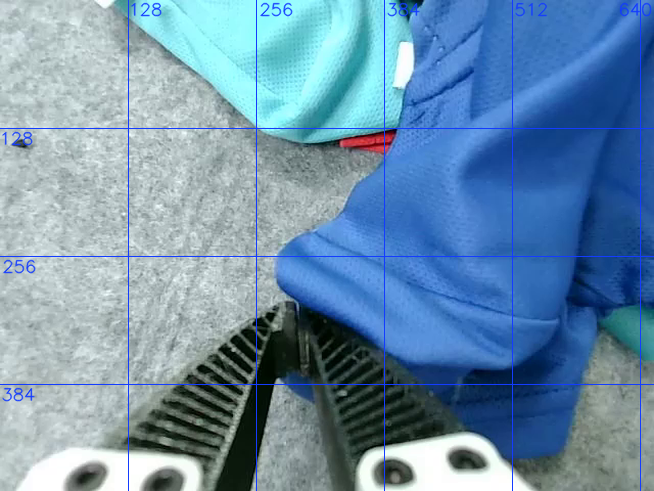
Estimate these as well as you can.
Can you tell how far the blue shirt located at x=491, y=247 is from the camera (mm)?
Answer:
The blue shirt located at x=491, y=247 sits about 99 millimetres away.
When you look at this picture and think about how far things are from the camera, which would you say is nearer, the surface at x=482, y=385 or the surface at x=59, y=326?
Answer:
I'd say the surface at x=482, y=385.
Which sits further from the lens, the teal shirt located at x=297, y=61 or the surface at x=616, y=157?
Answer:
I'd go with the teal shirt located at x=297, y=61.
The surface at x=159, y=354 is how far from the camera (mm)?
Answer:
I'd estimate 147 millimetres.
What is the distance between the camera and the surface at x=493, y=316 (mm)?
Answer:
It's about 100 millimetres away.
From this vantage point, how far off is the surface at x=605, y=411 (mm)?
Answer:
Maybe 131 millimetres.
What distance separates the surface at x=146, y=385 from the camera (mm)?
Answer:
That's 145 millimetres.
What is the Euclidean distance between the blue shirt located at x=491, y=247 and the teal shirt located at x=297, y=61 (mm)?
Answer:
About 89 millimetres, straight-line.
